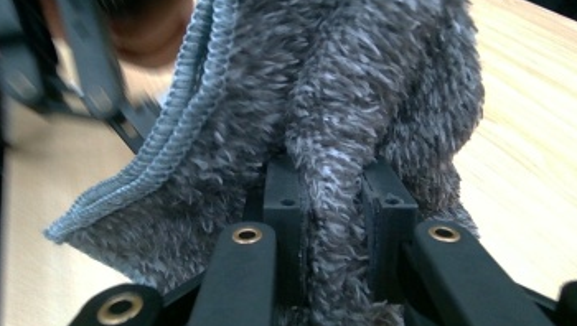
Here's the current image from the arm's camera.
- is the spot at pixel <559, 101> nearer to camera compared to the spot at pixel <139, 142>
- No.
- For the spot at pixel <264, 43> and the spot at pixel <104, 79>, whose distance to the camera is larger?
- The spot at pixel <104, 79>.
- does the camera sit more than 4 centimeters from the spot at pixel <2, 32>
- Yes.
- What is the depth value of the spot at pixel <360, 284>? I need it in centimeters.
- Approximately 8.3 centimeters.
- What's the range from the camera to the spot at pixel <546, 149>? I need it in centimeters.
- Approximately 27.0 centimeters.
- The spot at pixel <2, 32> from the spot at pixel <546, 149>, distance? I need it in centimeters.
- Approximately 32.8 centimeters.
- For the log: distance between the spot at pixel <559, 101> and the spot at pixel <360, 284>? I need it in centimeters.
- Approximately 33.1 centimeters.
